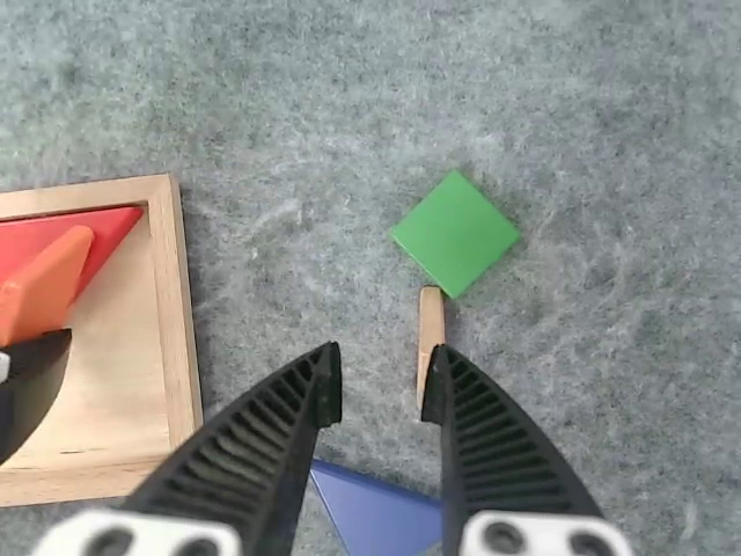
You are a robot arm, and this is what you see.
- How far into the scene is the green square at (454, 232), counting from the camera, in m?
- Seen from the camera, the green square at (454, 232) lies at a depth of 0.20 meters.
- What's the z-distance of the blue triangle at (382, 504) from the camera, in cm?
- The depth of the blue triangle at (382, 504) is 20 centimeters.
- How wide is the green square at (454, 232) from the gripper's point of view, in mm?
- For the green square at (454, 232), the width is 36 millimeters.
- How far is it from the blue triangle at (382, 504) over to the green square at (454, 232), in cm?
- The distance from the blue triangle at (382, 504) to the green square at (454, 232) is 11 centimeters.
